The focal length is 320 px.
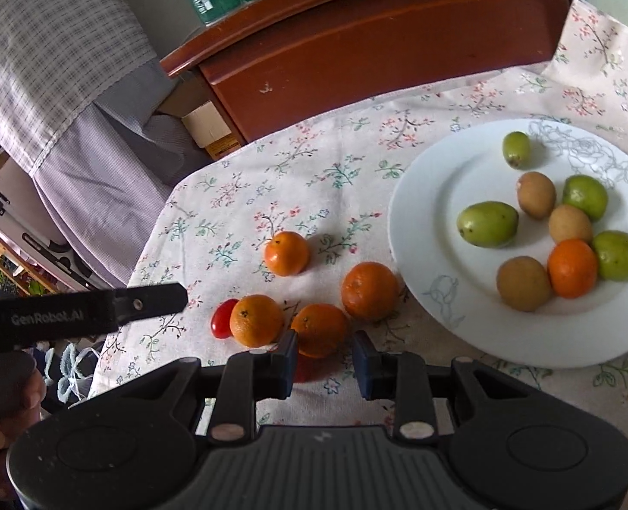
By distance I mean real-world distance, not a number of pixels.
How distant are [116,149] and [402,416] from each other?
1.877 feet

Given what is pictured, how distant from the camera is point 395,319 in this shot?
0.17m

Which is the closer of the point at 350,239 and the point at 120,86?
the point at 350,239

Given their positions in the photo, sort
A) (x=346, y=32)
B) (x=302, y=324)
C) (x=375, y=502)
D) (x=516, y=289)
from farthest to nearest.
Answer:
(x=346, y=32) → (x=302, y=324) → (x=516, y=289) → (x=375, y=502)

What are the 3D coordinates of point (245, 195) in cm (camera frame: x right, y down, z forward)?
(-7.4, -6.4, 33.7)

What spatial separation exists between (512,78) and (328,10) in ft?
0.67

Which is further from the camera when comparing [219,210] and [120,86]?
[120,86]

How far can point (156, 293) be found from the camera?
165 mm

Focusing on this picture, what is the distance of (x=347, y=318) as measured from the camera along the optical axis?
187 mm

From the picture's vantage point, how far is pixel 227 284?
259mm

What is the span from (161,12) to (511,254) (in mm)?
850

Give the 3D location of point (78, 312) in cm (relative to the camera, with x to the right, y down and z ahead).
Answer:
(-10.0, 2.4, 10.8)

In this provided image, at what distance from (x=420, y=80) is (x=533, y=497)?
36.5 centimetres

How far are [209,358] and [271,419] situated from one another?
73 mm

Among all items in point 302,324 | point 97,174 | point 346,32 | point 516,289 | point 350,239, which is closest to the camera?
point 516,289

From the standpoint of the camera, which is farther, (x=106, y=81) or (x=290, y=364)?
(x=106, y=81)

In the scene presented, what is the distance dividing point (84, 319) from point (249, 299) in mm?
107

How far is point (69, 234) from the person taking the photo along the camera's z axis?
0.55 m

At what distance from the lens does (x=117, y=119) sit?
436mm

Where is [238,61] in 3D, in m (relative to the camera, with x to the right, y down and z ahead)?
(-0.085, -0.214, 0.302)

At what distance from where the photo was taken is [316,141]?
0.33 metres

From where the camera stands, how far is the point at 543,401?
56 millimetres

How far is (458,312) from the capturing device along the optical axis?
0.15 meters
